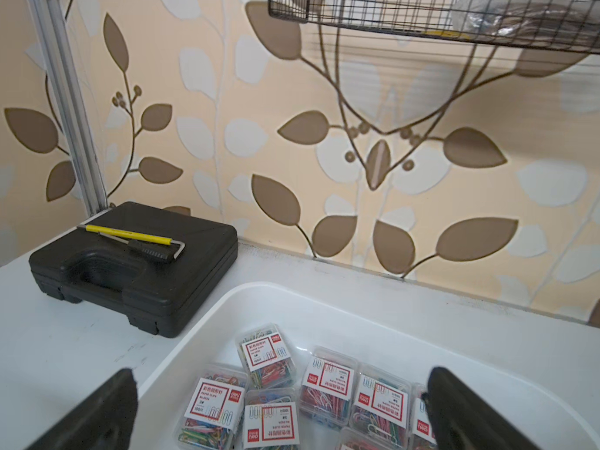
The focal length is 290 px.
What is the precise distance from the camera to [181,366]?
284 mm

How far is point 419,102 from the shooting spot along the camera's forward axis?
423 mm

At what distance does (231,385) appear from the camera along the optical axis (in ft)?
0.974

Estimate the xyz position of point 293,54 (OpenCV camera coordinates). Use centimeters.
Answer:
(-1.0, -23.7, 43.2)

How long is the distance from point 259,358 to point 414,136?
1.169ft

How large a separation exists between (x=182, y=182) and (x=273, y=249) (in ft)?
0.745

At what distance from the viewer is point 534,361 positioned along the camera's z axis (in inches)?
15.66

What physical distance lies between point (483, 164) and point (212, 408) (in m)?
0.453

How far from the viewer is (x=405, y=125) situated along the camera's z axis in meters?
0.440

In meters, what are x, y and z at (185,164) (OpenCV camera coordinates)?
(-0.227, -0.112, 0.559)

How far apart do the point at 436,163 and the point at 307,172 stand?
7.75 inches

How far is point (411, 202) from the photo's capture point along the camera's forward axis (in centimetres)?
48.6

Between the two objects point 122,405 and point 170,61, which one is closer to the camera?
point 122,405

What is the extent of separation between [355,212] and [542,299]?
0.320m

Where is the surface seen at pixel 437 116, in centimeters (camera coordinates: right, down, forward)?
(19.0, -14.2, 42.5)

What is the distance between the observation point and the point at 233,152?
523 millimetres

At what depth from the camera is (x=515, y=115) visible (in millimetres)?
405

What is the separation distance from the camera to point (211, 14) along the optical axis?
1.422ft

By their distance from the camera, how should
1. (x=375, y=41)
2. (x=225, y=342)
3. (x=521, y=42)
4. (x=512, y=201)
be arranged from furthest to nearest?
(x=512, y=201), (x=375, y=41), (x=225, y=342), (x=521, y=42)

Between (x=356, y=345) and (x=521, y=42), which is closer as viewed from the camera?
(x=521, y=42)

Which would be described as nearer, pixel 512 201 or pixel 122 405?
pixel 122 405

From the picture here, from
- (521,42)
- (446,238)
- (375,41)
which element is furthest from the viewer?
(446,238)

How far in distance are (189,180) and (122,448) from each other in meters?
0.536
